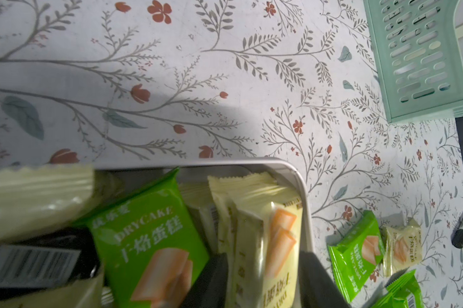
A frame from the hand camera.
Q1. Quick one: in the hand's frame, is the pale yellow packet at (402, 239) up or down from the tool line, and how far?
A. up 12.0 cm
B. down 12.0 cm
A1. B. down 12.0 cm

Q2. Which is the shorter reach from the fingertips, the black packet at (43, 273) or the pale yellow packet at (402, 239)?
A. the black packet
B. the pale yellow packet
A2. A. the black packet

